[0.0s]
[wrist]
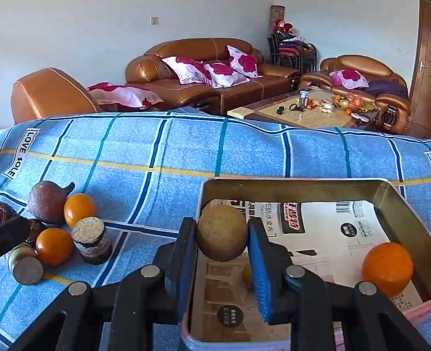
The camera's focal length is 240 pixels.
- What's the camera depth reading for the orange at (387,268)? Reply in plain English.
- Roughly 0.14 m.
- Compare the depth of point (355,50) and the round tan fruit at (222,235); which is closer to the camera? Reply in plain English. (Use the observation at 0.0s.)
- It's the round tan fruit at (222,235).
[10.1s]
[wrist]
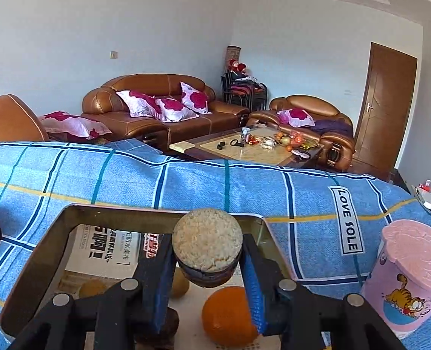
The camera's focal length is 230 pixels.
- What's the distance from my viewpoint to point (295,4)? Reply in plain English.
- Maybe 3.16 m.
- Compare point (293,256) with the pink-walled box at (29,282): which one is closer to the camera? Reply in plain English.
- The closer one is the pink-walled box at (29,282).
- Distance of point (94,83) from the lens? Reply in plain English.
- Estimated at 2.18 m.
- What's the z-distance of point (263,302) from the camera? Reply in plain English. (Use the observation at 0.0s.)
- 0.08 m, roughly.
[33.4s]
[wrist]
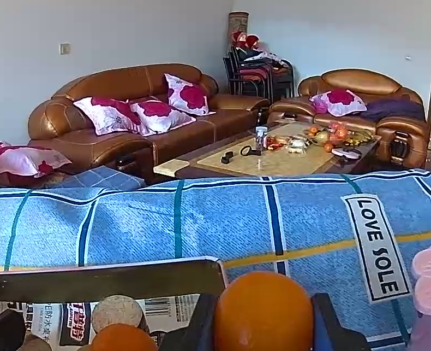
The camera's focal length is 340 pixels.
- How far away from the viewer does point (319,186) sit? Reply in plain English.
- 0.28 m or so.
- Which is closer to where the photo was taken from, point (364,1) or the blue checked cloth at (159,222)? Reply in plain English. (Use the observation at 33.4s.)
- That would be the blue checked cloth at (159,222).
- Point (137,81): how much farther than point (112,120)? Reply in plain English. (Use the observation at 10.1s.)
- Approximately 0.58 m.
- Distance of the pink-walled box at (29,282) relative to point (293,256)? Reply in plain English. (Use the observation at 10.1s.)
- The distance is about 0.25 m.
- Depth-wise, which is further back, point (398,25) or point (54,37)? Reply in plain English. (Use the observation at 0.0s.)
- point (398,25)
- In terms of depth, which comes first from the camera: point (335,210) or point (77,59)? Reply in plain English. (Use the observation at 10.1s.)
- Going with point (335,210).
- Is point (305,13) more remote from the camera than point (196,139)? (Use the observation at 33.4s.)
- Yep.
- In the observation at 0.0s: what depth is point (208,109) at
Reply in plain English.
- Roughly 1.98 m from the viewpoint.
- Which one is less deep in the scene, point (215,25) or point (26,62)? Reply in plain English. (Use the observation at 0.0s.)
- Looks like point (26,62).
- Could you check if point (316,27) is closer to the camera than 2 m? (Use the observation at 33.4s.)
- Nope.
